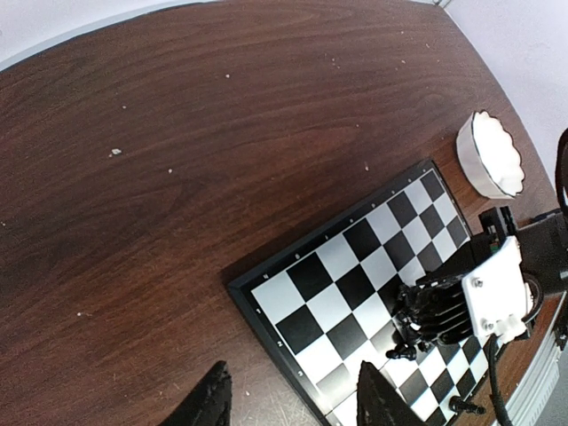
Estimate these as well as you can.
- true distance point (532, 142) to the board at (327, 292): 633 millimeters
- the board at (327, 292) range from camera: 247 millimeters
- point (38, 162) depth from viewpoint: 201 millimeters
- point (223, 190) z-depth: 255 millimeters
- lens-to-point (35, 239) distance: 188 millimeters
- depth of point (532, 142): 515 millimeters
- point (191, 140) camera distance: 255 millimeters
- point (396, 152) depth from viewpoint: 336 millimeters
